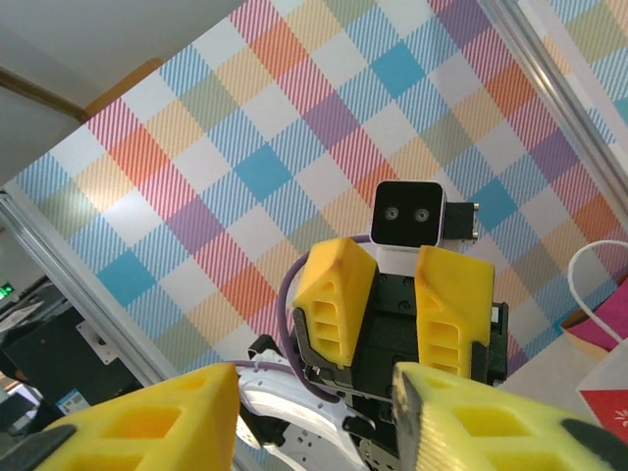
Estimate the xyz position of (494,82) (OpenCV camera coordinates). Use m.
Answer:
(0.391, -0.327, 0.811)

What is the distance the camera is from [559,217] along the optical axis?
84.3 cm

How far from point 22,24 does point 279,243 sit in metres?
1.944

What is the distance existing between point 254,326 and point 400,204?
2.080ft

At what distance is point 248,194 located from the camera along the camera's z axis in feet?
2.595

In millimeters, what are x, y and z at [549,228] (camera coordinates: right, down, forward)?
(528, -19, 843)

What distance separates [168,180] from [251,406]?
507 millimetres

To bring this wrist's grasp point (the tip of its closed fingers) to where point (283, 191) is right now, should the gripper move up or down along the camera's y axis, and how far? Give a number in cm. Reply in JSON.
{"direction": "up", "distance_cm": 12.8}

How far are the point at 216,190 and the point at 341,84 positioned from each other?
13.27 inches

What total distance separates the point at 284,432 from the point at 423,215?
376mm

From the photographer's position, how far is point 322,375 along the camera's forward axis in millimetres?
192

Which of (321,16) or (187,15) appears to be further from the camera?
(187,15)

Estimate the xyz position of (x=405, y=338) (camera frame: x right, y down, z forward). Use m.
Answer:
(0.051, 0.053, 0.203)

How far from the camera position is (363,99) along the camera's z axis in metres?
0.795

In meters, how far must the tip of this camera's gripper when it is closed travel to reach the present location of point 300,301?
0.075

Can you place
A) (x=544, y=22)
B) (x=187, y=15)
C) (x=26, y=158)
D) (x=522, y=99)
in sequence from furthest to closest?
(x=26, y=158) > (x=187, y=15) > (x=522, y=99) > (x=544, y=22)

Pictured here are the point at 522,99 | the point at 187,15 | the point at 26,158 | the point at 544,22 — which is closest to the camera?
the point at 544,22

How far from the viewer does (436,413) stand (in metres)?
0.065

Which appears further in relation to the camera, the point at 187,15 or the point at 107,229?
the point at 187,15

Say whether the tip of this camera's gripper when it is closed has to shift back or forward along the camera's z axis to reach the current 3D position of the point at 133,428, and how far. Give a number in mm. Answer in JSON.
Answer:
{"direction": "back", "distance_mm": 23}

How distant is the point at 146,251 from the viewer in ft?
2.565

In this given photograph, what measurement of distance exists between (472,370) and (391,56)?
77.7cm

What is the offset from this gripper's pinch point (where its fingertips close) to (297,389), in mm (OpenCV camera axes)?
(-13, 120, 298)

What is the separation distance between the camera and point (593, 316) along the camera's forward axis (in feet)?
2.347

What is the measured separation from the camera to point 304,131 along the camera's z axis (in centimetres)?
79.1

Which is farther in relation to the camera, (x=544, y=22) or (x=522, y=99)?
(x=522, y=99)

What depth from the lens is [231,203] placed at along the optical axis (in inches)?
31.06
